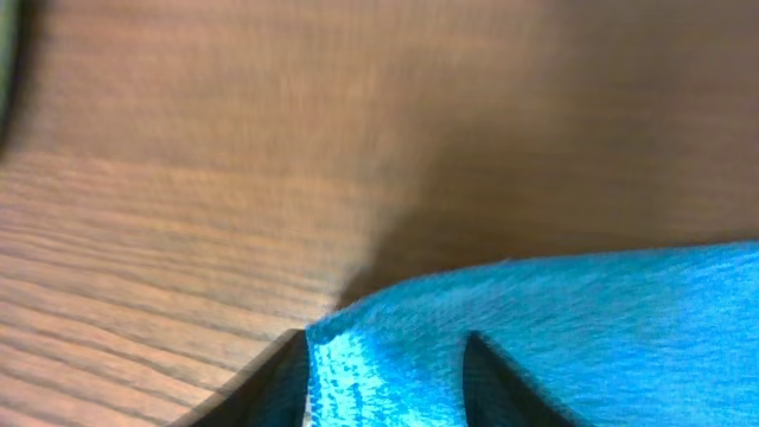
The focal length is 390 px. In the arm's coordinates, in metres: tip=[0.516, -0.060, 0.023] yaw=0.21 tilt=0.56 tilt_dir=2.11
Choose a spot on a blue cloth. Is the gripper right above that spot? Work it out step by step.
Blue cloth: at (625, 326)
Going straight down, the gripper lands at: (389, 334)
Offset right in the picture: about 0.066 m
Offset up in the picture: about 0.003 m
Picture right, in the arm's axes = (cos(yaw), sin(yaw)) = (cos(0.21), sin(0.21)) = (0.978, 0.208)
Picture up, in the arm's axes = (-sin(yaw), cos(yaw)) = (-0.208, 0.978)
Move = offset right * picture right + offset up * picture up = 0.066 * (0.978, 0.208) + 0.003 * (-0.208, 0.978) = (0.064, 0.017) m
Goal = tip + move = (0.516, -0.060) + (0.064, 0.017) = (0.580, -0.043) m
Length of the move = sqrt(0.064^2 + 0.017^2) = 0.066 m
Lined up (within 0.02 m)? 0.066 >= 0.02, so no
